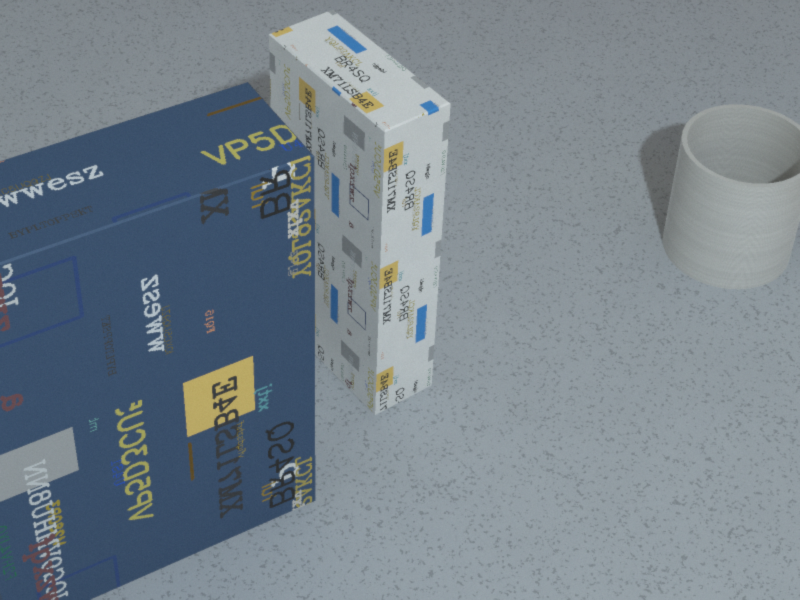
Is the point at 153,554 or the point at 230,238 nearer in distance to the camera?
the point at 230,238

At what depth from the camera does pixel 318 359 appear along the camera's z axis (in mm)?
913

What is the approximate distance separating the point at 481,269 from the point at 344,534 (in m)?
0.212

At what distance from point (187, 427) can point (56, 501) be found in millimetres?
66

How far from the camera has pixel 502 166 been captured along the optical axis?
3.417ft

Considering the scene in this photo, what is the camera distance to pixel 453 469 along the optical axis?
0.859m

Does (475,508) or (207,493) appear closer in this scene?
(207,493)

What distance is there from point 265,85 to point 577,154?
21.1 centimetres

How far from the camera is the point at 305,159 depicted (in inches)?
27.01

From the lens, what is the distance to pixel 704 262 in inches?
37.76

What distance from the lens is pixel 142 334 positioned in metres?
0.698

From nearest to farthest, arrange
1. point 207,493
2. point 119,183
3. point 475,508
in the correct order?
point 119,183
point 207,493
point 475,508

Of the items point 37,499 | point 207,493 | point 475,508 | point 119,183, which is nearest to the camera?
point 119,183

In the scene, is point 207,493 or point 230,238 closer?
point 230,238

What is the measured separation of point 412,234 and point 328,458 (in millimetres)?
132

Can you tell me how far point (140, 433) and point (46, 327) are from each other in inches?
3.51

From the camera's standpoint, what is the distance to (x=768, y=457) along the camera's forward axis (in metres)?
0.872

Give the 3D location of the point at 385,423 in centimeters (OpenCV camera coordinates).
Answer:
(-0.8, 6.5, 88.0)

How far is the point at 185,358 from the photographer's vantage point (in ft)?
2.368

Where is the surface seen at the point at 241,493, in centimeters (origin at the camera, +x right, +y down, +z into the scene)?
(-7.6, 9.3, 80.3)

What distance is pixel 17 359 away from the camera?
0.669m

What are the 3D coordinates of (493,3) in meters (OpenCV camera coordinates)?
(0.066, -0.209, 1.175)

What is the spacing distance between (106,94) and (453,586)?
1.460ft
